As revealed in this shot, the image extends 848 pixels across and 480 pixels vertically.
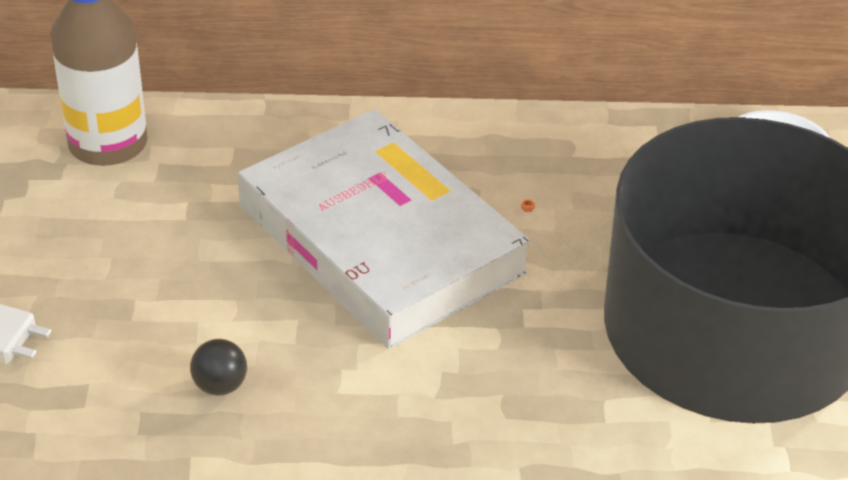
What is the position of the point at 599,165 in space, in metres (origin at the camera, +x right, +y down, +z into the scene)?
(0.143, -0.061, 1.351)

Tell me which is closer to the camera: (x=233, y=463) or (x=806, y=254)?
(x=233, y=463)

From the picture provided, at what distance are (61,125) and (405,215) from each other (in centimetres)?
32.0

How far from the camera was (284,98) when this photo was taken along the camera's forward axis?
1404 millimetres

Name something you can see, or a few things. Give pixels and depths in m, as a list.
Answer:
- book (383, 226): 1.241 m

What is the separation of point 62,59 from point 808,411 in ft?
2.018

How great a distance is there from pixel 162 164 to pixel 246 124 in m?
0.083

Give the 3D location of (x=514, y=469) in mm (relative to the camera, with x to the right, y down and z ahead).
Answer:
(61, 155, 1118)

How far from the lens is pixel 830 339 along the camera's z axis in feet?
3.623

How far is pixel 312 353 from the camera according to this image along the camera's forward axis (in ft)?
3.908

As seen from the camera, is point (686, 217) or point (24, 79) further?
point (24, 79)

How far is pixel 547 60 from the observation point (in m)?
1.748

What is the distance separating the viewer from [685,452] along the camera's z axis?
1133mm

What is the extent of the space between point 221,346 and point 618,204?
0.291 metres

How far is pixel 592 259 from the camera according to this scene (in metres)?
1.270

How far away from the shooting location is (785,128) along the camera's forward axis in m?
1.214

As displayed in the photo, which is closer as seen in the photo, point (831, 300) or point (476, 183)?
point (831, 300)

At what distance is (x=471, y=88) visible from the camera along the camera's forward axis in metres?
1.774
